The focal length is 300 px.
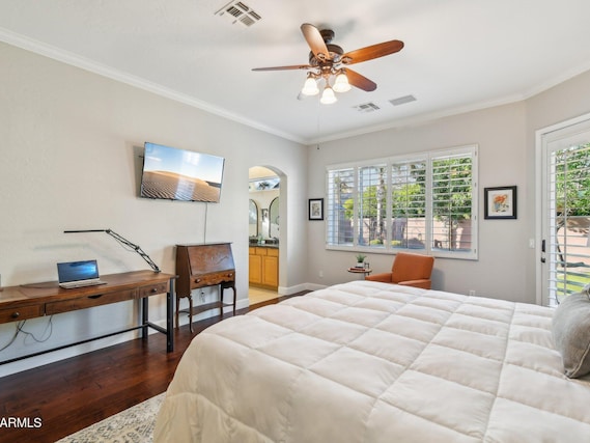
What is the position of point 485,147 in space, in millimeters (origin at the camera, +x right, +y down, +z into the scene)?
(2556, -985, 3966)

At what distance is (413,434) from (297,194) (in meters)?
4.92

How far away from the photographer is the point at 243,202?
4.64 meters

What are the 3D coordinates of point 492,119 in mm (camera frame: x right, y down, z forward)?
(2607, -1342, 3917)

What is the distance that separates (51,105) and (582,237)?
208 inches

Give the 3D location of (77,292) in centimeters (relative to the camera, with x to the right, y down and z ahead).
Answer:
(-179, 58, 249)

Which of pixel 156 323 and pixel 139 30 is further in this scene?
pixel 156 323

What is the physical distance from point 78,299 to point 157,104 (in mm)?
2321

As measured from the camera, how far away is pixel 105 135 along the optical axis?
3.17m

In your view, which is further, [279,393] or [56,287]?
[56,287]

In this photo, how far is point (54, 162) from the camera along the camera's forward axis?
9.31 feet

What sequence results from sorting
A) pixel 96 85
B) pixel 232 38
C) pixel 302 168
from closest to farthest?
1. pixel 232 38
2. pixel 96 85
3. pixel 302 168

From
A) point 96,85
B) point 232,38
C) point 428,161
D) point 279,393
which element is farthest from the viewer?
point 428,161

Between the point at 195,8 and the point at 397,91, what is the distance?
7.96ft

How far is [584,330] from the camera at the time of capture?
3.78ft

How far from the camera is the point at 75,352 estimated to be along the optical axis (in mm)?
2982

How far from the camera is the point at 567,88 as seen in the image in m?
3.12

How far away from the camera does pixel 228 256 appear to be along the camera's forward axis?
4.14 meters

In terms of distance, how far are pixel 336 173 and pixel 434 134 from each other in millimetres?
1773

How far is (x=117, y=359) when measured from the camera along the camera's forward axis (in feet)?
9.58

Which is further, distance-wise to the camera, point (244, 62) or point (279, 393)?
point (244, 62)

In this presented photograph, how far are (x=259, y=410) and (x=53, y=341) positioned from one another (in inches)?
106

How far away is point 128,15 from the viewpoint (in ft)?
7.62
